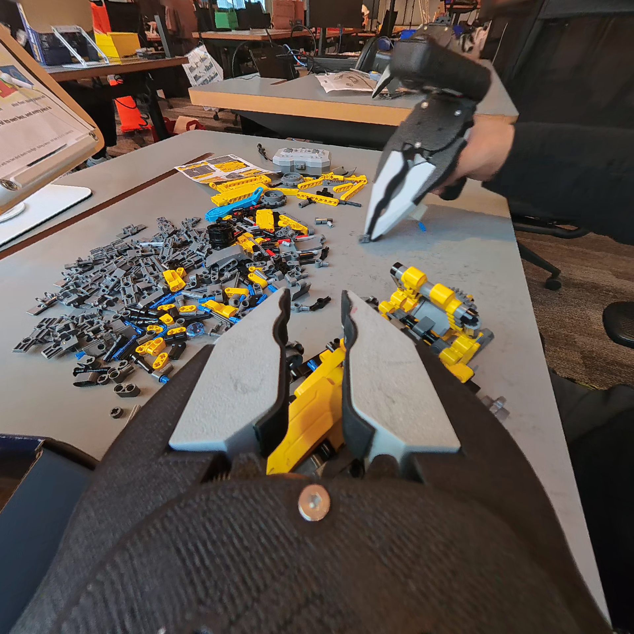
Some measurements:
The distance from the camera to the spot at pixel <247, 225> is 14.4 in.
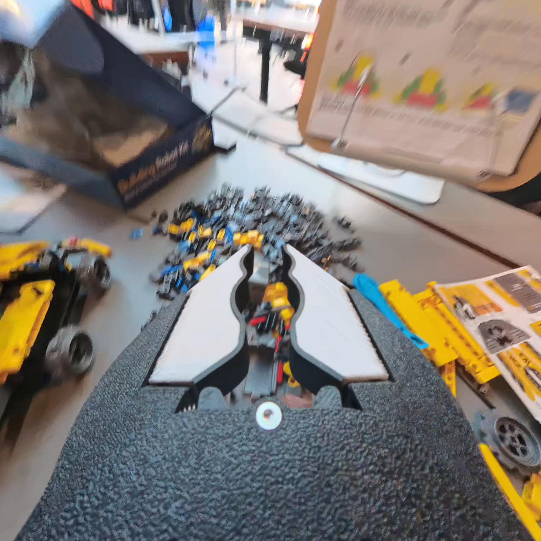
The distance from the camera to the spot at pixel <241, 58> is 156.7 in.
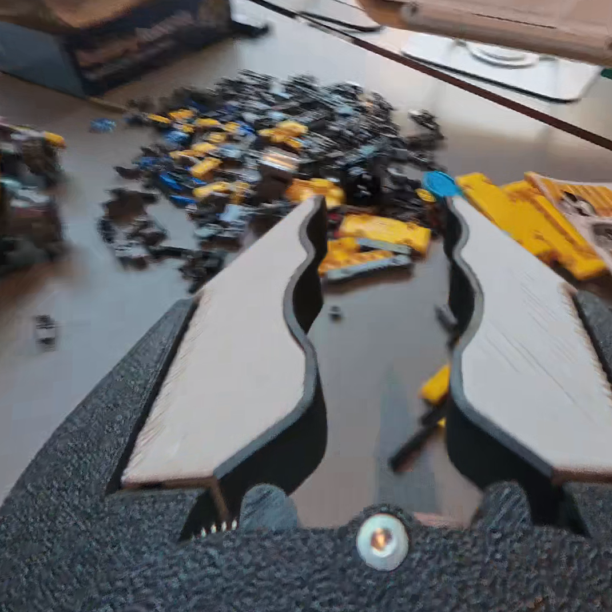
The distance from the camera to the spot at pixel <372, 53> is 20.5 in.
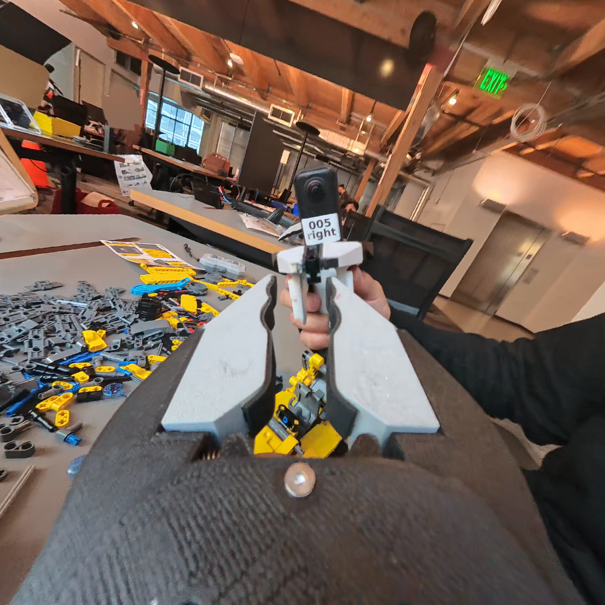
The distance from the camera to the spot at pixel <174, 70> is 147.1 in.
